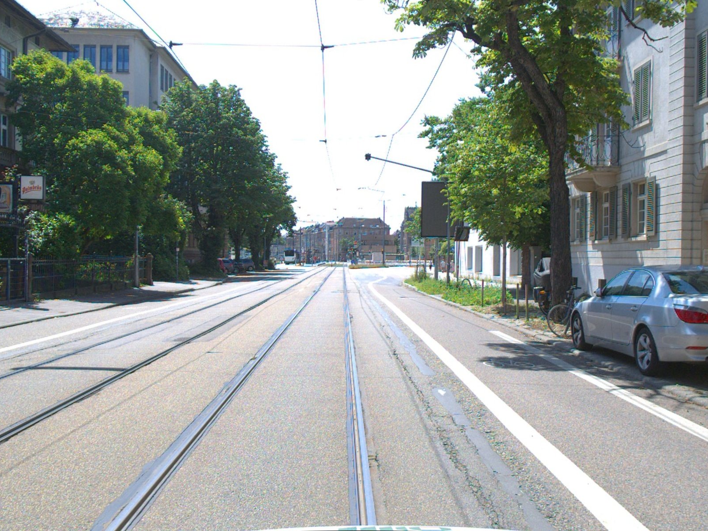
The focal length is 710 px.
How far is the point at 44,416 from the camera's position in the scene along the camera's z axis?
23.3 feet

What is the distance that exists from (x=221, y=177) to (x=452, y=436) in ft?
175

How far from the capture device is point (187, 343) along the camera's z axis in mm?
13414

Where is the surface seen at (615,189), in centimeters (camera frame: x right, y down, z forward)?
(872, -242, 2381)

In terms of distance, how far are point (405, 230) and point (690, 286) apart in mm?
38345

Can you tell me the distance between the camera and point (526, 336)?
50.0 feet

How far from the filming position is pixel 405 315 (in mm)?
20233

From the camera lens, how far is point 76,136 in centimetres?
3020

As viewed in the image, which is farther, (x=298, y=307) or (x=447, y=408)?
(x=298, y=307)

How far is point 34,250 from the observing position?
2750cm

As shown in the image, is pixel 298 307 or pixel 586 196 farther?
pixel 586 196

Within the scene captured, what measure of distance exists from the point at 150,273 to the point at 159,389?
33314 millimetres

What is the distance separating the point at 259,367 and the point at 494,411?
4129mm

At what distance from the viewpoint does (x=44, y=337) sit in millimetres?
15040

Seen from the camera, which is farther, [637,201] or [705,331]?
[637,201]

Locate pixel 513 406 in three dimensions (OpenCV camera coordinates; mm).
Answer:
(1767, 1492, 7928)

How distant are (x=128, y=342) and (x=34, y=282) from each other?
13.8 meters

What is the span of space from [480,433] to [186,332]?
393 inches

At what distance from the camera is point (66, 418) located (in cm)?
683

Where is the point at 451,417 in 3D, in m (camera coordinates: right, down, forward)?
(0.97, 1.44, 7.14)

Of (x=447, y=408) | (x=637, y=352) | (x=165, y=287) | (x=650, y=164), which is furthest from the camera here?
(x=165, y=287)

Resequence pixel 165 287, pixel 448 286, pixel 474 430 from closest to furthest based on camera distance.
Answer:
pixel 474 430, pixel 448 286, pixel 165 287

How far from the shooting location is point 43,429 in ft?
21.3
